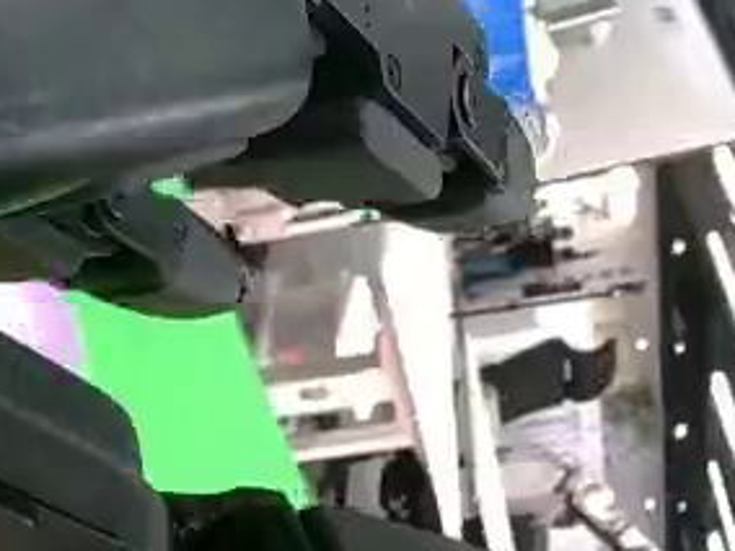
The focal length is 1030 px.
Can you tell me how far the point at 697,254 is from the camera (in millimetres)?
5661

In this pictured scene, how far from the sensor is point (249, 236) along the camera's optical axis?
1255 millimetres

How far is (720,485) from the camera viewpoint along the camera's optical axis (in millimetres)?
5556

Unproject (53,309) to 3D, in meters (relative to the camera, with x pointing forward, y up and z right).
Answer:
(0.412, -0.014, -0.128)

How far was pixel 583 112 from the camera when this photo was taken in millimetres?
1546

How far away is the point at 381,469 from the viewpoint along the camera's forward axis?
351.8 centimetres

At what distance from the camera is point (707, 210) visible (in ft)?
18.525

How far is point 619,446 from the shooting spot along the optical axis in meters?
5.416

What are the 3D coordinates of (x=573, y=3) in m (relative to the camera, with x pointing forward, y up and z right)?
(1.730, 0.441, 0.333)

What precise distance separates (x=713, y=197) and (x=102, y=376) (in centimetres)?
553.0

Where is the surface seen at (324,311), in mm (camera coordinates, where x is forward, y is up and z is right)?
(2589, -95, -110)

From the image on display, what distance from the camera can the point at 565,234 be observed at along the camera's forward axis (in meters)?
5.594

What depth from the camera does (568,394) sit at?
11.876 feet

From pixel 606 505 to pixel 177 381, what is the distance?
2090 millimetres
